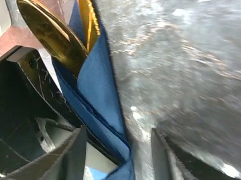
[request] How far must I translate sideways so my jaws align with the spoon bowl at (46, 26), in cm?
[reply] Approximately 4.7 centimeters left.
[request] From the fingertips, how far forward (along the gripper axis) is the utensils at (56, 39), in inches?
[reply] About 2.3 inches along the axis.
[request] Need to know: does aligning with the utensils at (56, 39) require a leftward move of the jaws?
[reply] Yep.
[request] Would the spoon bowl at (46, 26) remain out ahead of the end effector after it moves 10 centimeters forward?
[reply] Nope.
